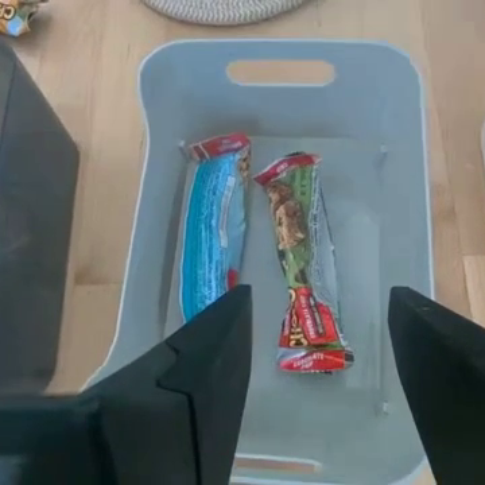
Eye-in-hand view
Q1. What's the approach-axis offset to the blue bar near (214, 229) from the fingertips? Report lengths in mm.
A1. 134mm along the approach axis.

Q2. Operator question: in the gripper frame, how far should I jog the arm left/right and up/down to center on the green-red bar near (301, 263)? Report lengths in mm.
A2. Shift 1mm to the right and 35mm down.

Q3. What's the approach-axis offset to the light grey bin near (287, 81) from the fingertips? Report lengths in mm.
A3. 188mm along the approach axis.

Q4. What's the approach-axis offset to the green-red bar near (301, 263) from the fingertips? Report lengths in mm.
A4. 114mm along the approach axis.

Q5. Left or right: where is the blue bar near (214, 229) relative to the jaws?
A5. Left for the blue bar near (214, 229).

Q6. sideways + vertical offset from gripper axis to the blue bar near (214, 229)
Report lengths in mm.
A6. It's 46mm to the left and 23mm down in the gripper's frame.

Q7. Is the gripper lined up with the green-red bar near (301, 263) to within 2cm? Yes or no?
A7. No

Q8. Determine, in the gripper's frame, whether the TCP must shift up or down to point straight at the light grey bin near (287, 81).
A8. Go up.

